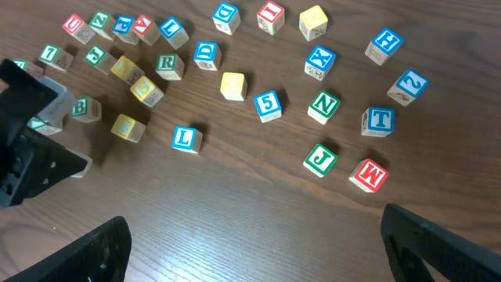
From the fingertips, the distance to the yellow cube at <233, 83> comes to 0.28m.
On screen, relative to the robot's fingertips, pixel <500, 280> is lower.
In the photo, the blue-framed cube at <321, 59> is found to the right of the gripper.
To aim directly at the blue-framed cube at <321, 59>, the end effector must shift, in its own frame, up.
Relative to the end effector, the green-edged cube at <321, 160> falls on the right.
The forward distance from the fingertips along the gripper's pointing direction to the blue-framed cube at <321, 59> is 0.28m.
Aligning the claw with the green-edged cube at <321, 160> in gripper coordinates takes 0.09m right and 0.08m down.
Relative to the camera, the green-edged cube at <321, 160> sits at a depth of 0.31m.
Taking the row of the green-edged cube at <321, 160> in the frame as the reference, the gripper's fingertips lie below it.
